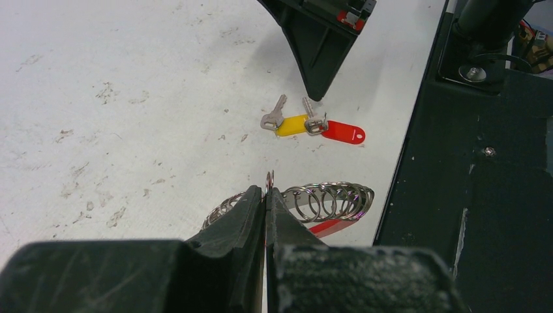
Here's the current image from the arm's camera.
Considering only the image, should the red-tagged key near (344, 133) be slid left or right to align with the gripper?
Left.

Hey, is the bare silver key near (273, 119) at most 13 cm away from the gripper's fingertips if you measure in a straight line? Yes or no?
No.

